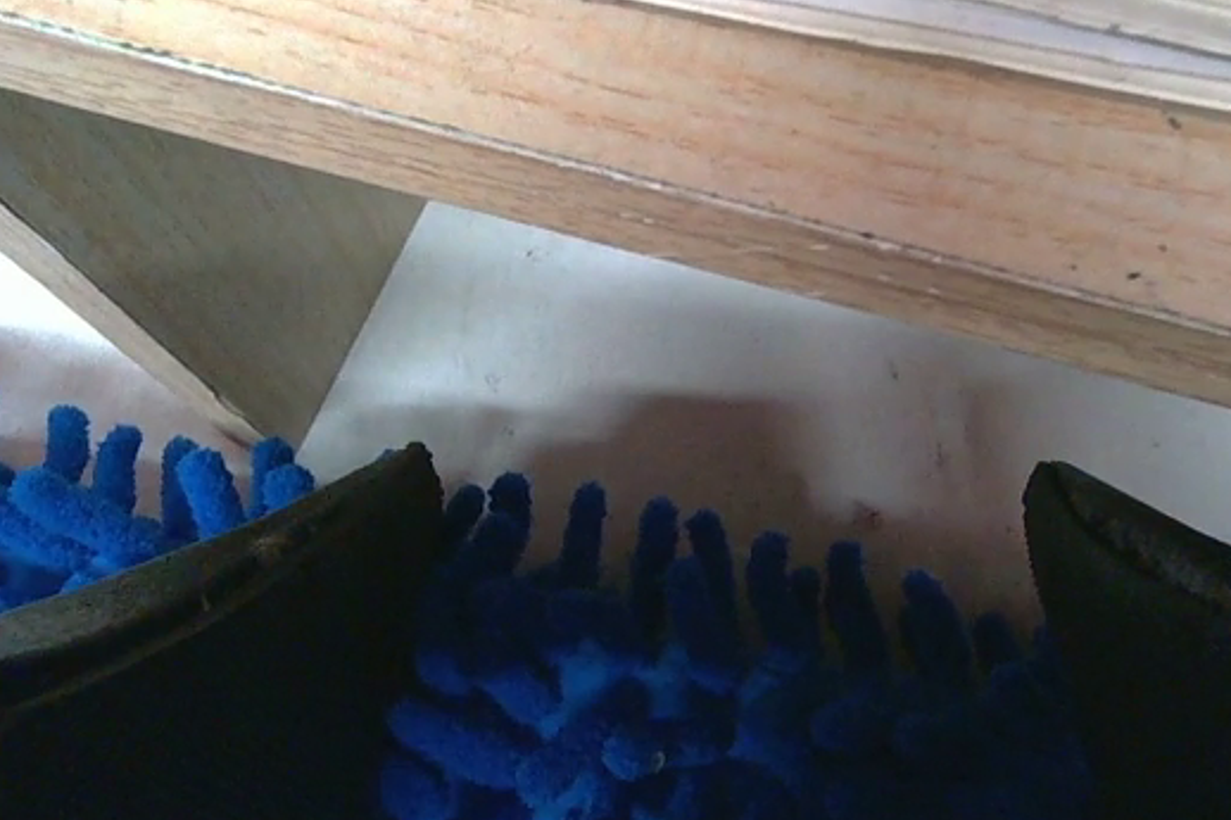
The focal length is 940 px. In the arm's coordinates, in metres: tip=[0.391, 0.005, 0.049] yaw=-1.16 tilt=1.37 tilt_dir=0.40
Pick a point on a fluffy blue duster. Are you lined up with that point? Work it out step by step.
Fluffy blue duster: pixel (609, 761)
Spot straight below the gripper: (731, 476)
Offset right in the picture: about -0.015 m
Offset up in the picture: about -0.042 m
Picture right, in the arm's axes = (cos(yaw), sin(yaw)) = (cos(-1.16), sin(-1.16)) = (0.399, -0.917)
Picture up, in the arm's axes = (-sin(yaw), cos(yaw)) = (0.917, 0.399)
Move = offset right * picture right + offset up * picture up = -0.015 * (0.399, -0.917) + (-0.042) * (0.917, 0.399) = (-0.044, -0.003) m
Goal = tip + move = (0.391, 0.005) + (-0.044, -0.003) = (0.347, 0.002) m
Length of the move = sqrt((-0.044)^2 + (-0.003)^2) = 0.044 m
Lined up (within 0.02 m)? 0.044 >= 0.02, so no
